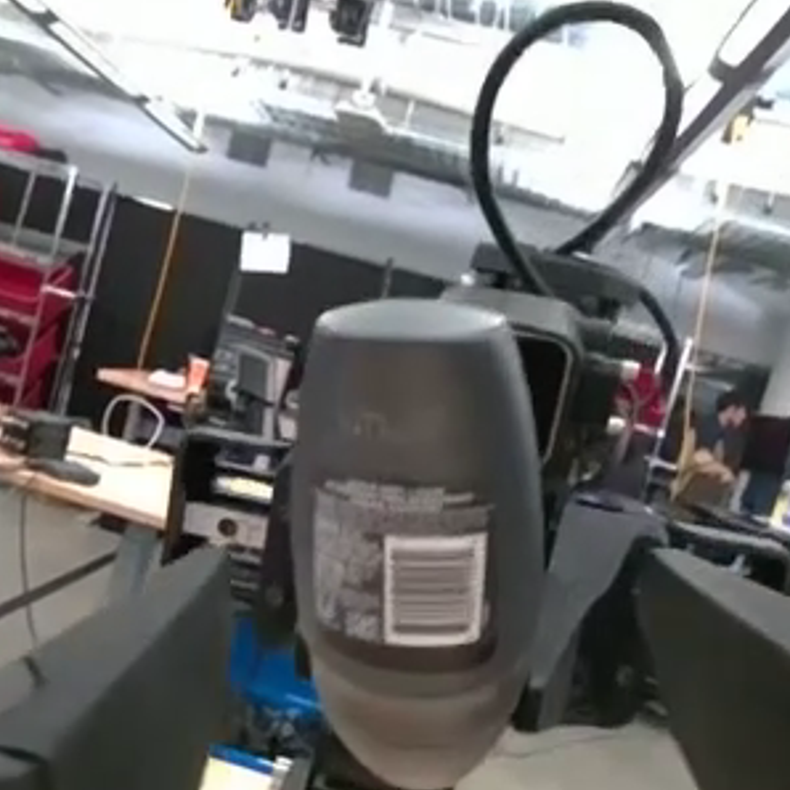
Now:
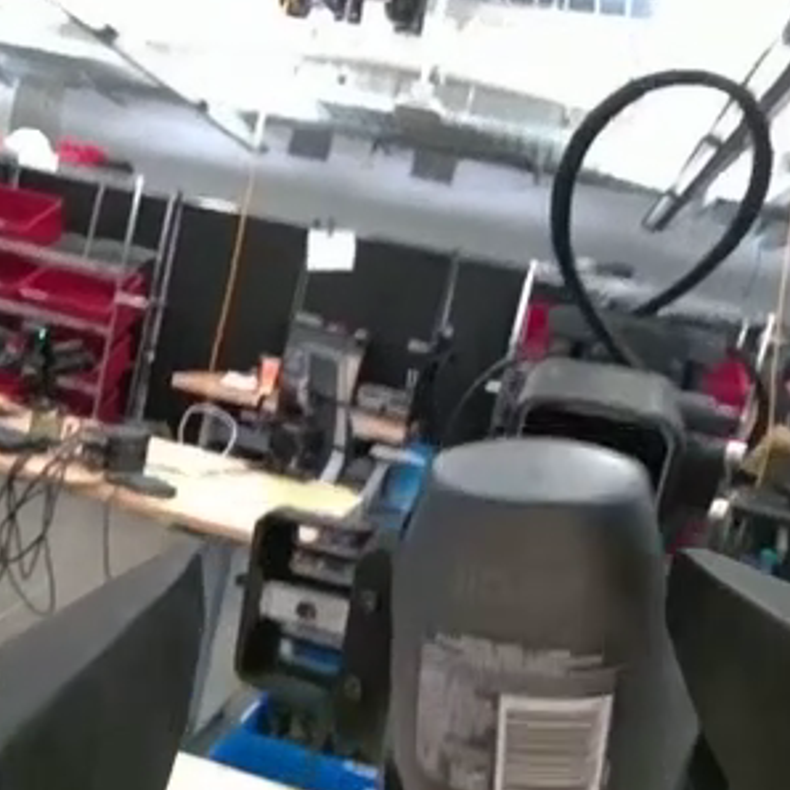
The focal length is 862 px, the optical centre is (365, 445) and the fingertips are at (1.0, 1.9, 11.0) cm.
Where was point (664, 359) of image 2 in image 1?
[576, 294]
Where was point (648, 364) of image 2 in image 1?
[558, 294]
